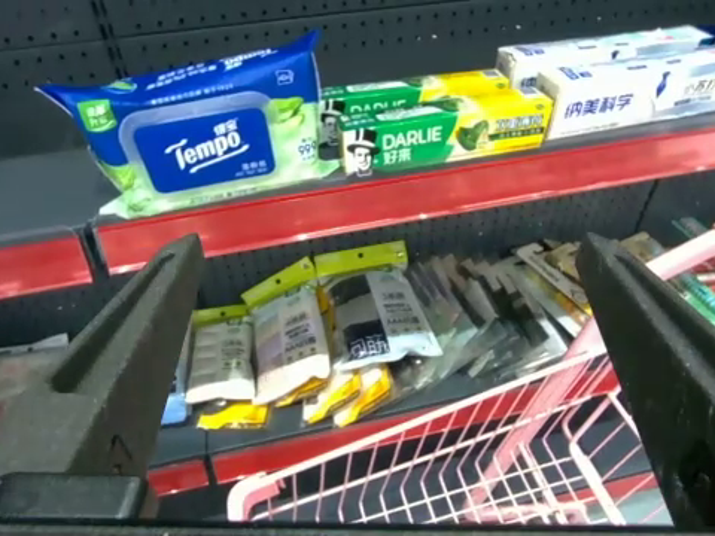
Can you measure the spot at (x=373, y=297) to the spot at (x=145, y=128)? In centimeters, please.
47.3
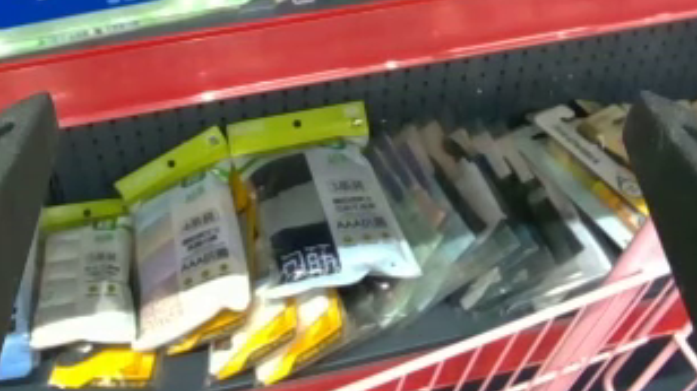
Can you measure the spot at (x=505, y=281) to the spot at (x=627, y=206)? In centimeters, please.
16.8
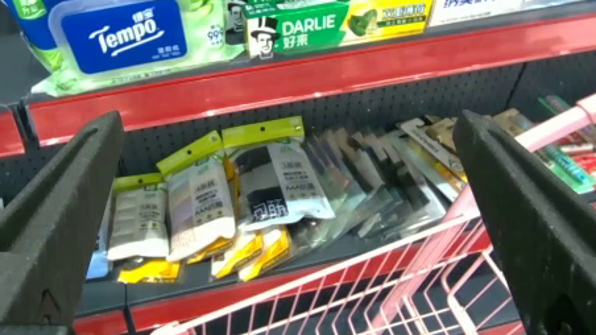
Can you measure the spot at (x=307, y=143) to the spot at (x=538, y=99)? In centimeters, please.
55.3
